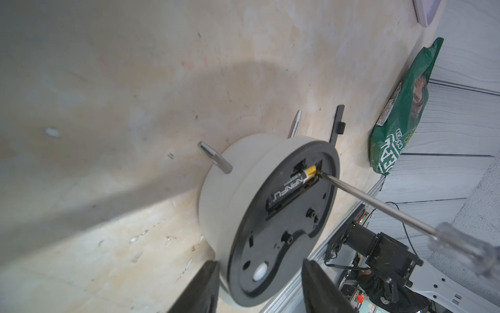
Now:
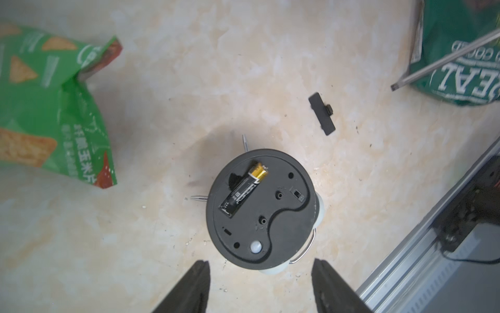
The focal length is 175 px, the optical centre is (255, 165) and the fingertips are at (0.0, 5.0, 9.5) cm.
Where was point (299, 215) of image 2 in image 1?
[308, 243]
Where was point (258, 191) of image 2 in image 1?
[301, 201]
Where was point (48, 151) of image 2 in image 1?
out of view
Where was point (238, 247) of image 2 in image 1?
[246, 268]
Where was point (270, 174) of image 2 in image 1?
[317, 185]
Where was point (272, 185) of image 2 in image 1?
[311, 199]
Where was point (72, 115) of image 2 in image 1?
out of view
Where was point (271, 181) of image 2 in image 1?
[313, 194]
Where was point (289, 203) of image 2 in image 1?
[308, 225]
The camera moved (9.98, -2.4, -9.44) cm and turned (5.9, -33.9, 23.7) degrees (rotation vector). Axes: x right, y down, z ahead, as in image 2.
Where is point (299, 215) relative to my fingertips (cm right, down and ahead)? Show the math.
Match in image 1: (308, 243)
Lens distortion: small
Corrected for the turn = (308, 243) rotated by (-5.9, 33.9, -23.7) degrees = (542, 244)
Shift in x = 542 − 299 = 243 px
Pixels from centre = 542 − 255 = 287 px
Depth = (focal length × move right − pixels from centre × move ahead) / shift = (175 × 9.98 − 287 × (-9.44)) / 243 = (1746.5 − (-2709.28)) / 243 = 4455.78 / 243 = 18.3 cm
Right of the camera ≈ 4.6 cm
Down from the camera ≈ 4.9 cm
Offset = (right, down, depth) − fingertips = (4.6, 4.9, 18.3) − (0.0, 5.0, 9.5) = (4.6, -0.1, 8.8) cm
Between the fingers? no
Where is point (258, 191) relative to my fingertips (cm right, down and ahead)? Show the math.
Match in image 1: (301, 201)
Lens distortion: small
Corrected for the turn = (301, 201) rotated by (-5.9, 33.9, -23.7) degrees = (479, 181)
Shift in x = 479 − 258 = 221 px
Pixels from centre = 479 − 255 = 224 px
Depth = (focal length × move right − pixels from centre × move ahead) / shift = (175 × 9.98 − 224 × (-9.44)) / 221 = (1746.5 − (-2114.56)) / 221 = 3861.06 / 221 = 17.5 cm
Right of the camera = (x − centre x) × depth / focal length = (258 − 255) × 17.5 / 175 = 0.3 cm
Down from the camera = (y − centre y) × depth / focal length = (191 − 165) × 17.5 / 175 = 2.6 cm
Offset = (right, down, depth) − fingertips = (0.3, 2.6, 17.5) − (0.0, 5.0, 9.5) = (0.3, -2.4, 8.0) cm
Between the fingers? no
